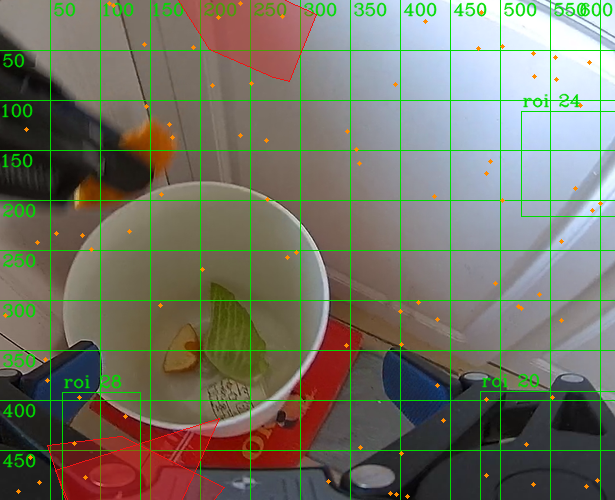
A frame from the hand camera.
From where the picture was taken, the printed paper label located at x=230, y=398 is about 53.2 centimeters away.
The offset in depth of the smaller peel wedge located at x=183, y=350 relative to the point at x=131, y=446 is -13.1 centimeters.
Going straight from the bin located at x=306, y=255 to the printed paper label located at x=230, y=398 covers 23.5 centimeters.
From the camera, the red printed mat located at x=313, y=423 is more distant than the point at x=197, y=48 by 14.8 centimeters.
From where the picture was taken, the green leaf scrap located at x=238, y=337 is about 56.3 centimeters away.
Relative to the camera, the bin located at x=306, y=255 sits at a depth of 41.8 centimeters.
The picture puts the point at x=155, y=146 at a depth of 18.6 centimeters.
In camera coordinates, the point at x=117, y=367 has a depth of 45.0 centimeters.
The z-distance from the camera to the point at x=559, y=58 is 28.5 centimeters.
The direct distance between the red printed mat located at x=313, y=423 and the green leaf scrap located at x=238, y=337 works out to 17.6 centimeters.
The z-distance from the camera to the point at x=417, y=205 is 50.9 centimeters.
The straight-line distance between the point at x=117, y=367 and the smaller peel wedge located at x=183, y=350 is 12.7 centimeters.
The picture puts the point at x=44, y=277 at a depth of 53.3 centimeters.
